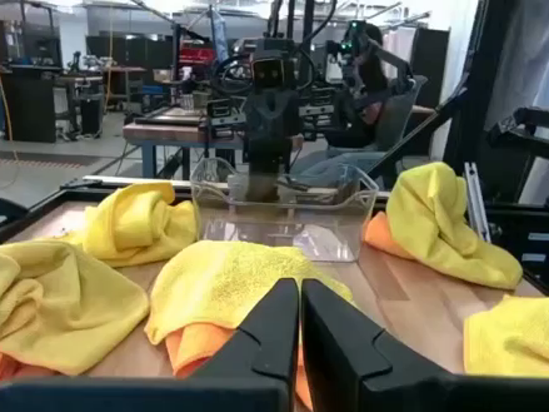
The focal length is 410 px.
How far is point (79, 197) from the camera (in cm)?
75.2
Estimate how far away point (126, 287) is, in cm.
43.5
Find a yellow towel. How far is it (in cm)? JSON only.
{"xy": [433, 233], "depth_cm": 53.8}
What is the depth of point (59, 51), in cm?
412.1
